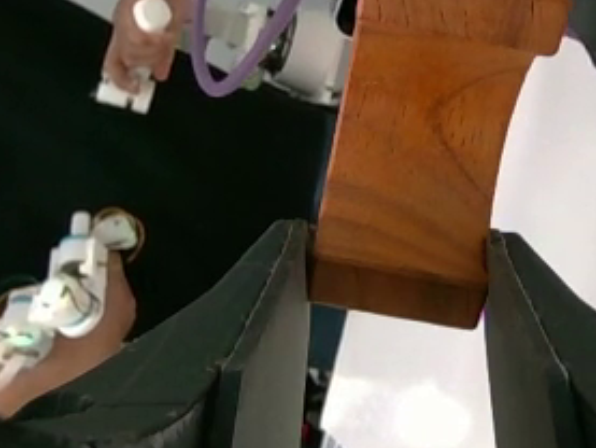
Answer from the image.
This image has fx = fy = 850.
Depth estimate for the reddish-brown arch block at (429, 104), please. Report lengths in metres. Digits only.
0.137
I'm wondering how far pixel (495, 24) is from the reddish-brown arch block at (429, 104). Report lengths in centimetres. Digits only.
1.7
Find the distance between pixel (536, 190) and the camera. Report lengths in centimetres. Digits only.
61.0
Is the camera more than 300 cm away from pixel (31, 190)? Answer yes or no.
No.
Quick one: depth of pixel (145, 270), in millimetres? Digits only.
1248
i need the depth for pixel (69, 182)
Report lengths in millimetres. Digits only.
1207
